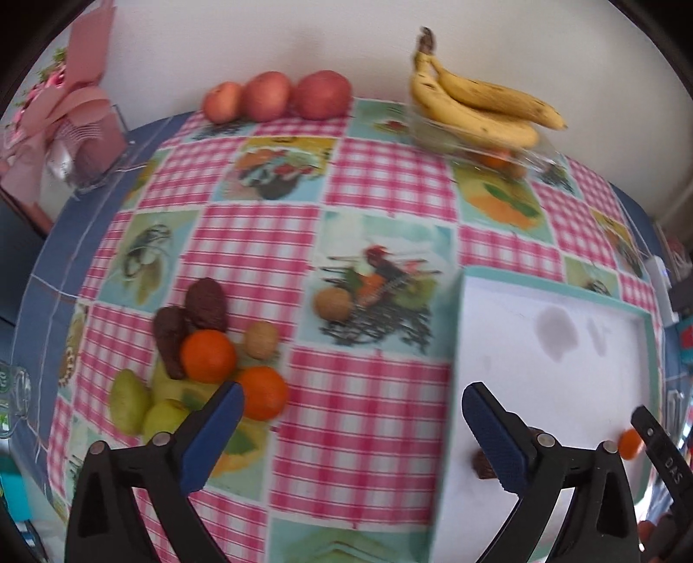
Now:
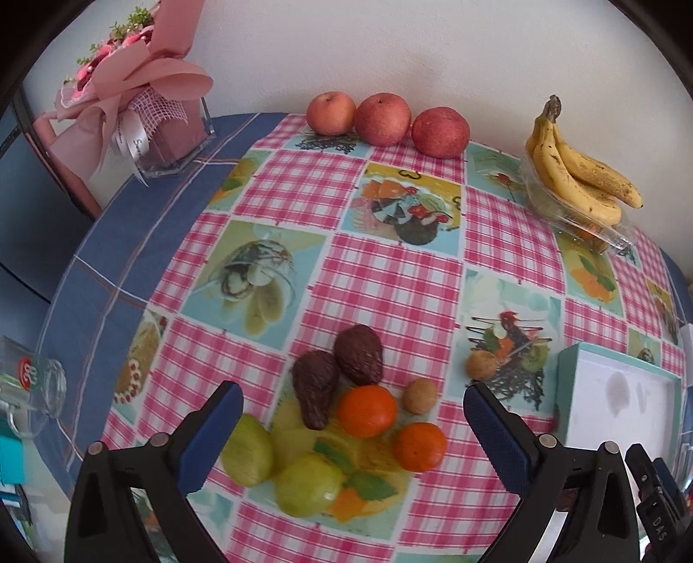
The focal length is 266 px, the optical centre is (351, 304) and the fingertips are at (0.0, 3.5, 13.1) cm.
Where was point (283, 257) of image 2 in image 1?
[167, 236]
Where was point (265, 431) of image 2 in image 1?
[146, 387]
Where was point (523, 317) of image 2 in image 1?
[397, 250]
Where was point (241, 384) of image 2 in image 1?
[132, 349]
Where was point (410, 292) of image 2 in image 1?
[265, 244]
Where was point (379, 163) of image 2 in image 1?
[258, 137]
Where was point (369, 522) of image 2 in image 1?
[236, 479]
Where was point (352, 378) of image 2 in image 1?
[198, 327]
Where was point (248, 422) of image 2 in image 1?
[124, 376]
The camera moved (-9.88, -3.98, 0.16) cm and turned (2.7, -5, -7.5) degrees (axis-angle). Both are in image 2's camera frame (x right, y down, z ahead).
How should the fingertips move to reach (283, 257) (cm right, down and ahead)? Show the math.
In image 1: (167, 236)
Lens distortion: too large to triangulate
Depth by eye ~ 23.9 cm
Right of the camera ~ -6.2 cm
Down from the camera ~ -4.4 cm
From the fingertips = (right, down, depth) - fingertips = (-6.2, -4.4, 23.9) - (0.0, 3.5, 13.1) = (-6.2, -7.9, 10.8) cm
If I closed now, would that point be between the fingertips? no
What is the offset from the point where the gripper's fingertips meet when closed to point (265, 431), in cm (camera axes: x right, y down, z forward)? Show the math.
In image 1: (146, 387)
Lens distortion: too large to triangulate
Depth by eye ~ 16.2 cm
Right of the camera ~ -5.9 cm
Down from the camera ~ 8.8 cm
From the fingertips = (right, down, depth) - fingertips = (-5.9, 8.8, 16.2) - (0.0, 3.5, 13.1) = (-5.9, 5.3, 3.1) cm
If I closed now, would that point be between the fingertips? no
